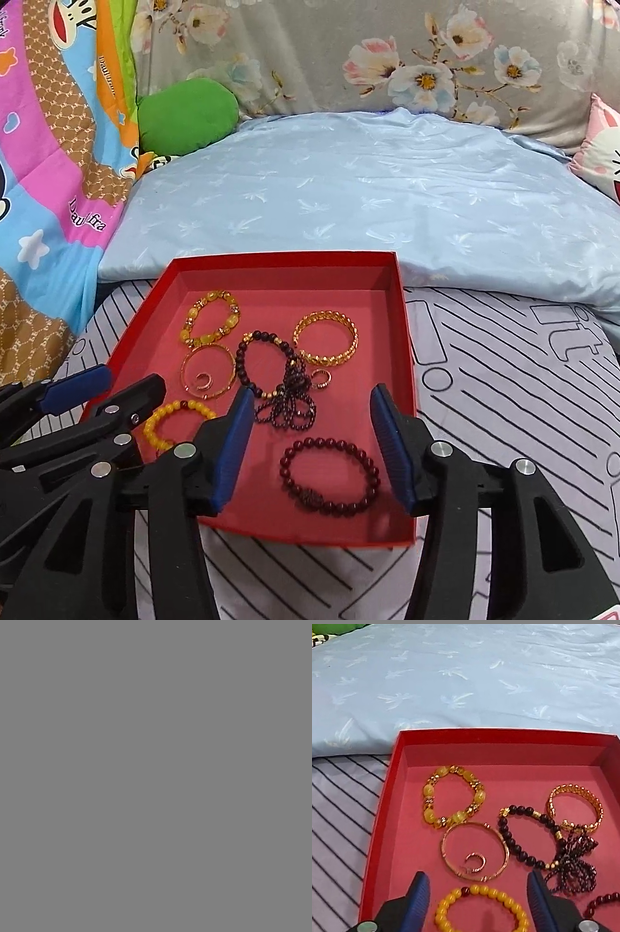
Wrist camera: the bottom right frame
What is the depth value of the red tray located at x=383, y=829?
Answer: Roughly 19.6 centimetres.
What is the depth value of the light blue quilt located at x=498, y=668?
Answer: Roughly 40.6 centimetres.
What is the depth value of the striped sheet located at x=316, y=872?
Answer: Roughly 19.9 centimetres.
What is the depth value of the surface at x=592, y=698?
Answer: Roughly 35.4 centimetres.
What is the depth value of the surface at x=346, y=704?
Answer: Roughly 32.0 centimetres.
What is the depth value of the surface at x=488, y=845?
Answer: Roughly 22.2 centimetres.
